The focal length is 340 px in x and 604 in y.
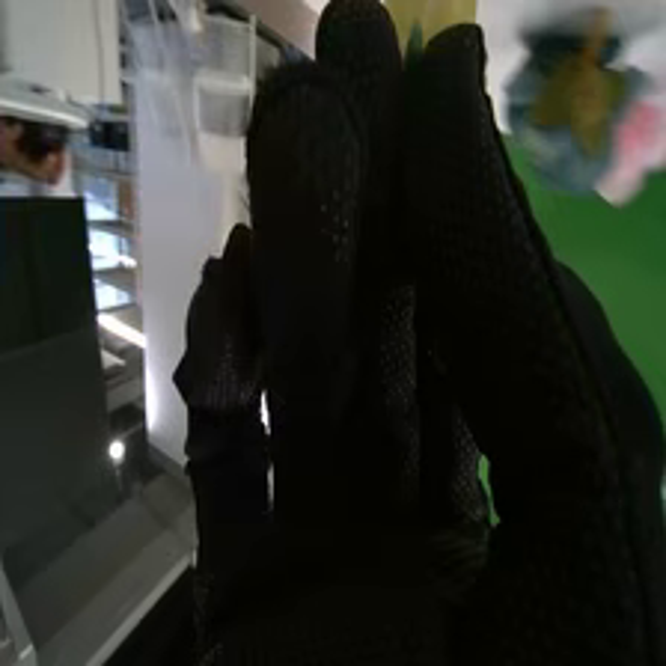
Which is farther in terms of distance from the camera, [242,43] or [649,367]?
[242,43]

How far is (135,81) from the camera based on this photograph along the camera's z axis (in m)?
2.788

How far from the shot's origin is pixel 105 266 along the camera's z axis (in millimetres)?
4145

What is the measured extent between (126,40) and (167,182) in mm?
712

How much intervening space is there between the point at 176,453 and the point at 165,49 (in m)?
2.006

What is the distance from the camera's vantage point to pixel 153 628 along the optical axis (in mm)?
2445

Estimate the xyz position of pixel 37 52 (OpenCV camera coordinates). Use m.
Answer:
(-0.705, -0.370, 0.787)

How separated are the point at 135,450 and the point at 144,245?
4.131 feet

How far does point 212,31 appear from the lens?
2.437 metres

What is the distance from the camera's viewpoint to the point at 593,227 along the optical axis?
1005 millimetres

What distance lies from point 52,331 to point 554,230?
4.343 feet

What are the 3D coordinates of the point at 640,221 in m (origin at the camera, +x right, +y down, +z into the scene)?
(0.877, -0.177, 0.960)

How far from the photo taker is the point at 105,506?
296.5 cm

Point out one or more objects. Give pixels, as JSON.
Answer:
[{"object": "grey-blue bloom", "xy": [536, 105]}]

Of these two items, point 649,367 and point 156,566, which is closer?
point 649,367

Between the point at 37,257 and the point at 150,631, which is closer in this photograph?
the point at 37,257

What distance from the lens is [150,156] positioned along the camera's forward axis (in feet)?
9.497

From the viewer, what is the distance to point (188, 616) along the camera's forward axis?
107.64 inches
